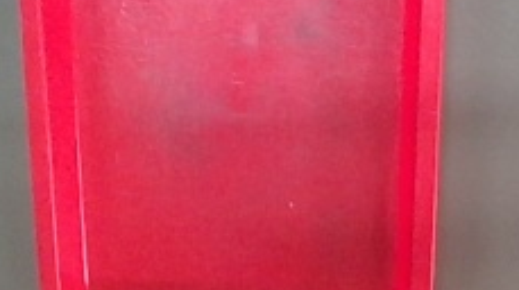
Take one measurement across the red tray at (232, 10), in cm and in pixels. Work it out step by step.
Actual size ≈ 26.4 cm
Edge pixels: (28, 105), (438, 110)
Size in pixels = sqrt((438 - 28)^2 + (110 - 105)^2) = 410 px
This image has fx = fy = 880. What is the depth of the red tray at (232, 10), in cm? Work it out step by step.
Depth = focal length * actual size / size in pixels = 880 * 26.4 / 410 = 56.7 cm
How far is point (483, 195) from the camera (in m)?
0.60
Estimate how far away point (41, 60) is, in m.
0.56
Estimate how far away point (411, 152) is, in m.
0.58
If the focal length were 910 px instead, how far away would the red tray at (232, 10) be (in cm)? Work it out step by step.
Depth = focal length * actual size / size in pixels = 910 * 26.4 / 410 = 58.6 cm
